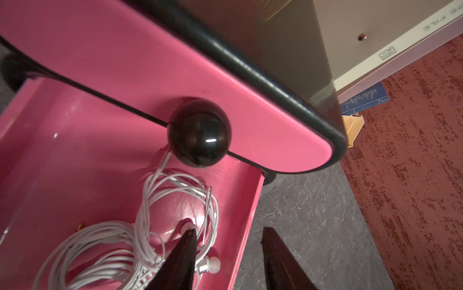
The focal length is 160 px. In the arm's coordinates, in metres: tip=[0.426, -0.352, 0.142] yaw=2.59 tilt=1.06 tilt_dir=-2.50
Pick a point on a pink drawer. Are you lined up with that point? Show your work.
Pink drawer: pixel (50, 151)
Going straight down, the gripper lands at: (169, 235)
Error right in the picture ~ -0.105 m
Error up in the picture ~ 0.047 m
Picture right, in the arm's axes = (cos(yaw), sin(yaw)) = (cos(2.59), sin(2.59)) = (-0.852, 0.524)
Picture up, in the arm's axes = (-sin(yaw), cos(yaw)) = (-0.524, -0.852)
Move = error right * picture right + error up * picture up = -0.105 * (-0.852, 0.524) + 0.047 * (-0.524, -0.852) = (0.065, -0.095) m
New position = tip + move = (0.426, -0.352) + (0.065, -0.095) = (0.491, -0.447) m
Length of the move = sqrt(0.065**2 + (-0.095)**2) = 0.115 m
Lined up (within 0.02 m)? 0.115 >= 0.02, so no
